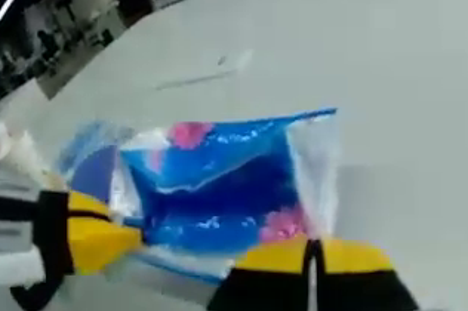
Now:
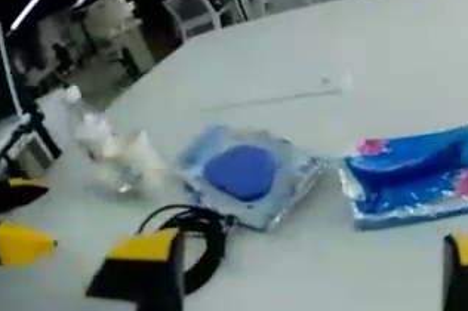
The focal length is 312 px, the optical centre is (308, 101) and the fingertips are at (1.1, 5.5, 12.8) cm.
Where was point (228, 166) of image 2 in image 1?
[93, 169]
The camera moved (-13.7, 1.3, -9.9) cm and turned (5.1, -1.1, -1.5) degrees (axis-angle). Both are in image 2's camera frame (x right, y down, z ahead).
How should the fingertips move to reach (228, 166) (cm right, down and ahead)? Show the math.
In image 1: (93, 169)
Lens distortion: too large to triangulate
Depth by eye ≈ 37.0 cm
Right of the camera ≈ -9.9 cm
Down from the camera ≈ 8.0 cm
From the fingertips = (right, down, depth) - fingertips = (-9.9, 8.0, 37.0) - (1.1, 5.5, 12.8) = (-11.0, 2.5, 24.2) cm
Would the fingertips close on that exact spot? no
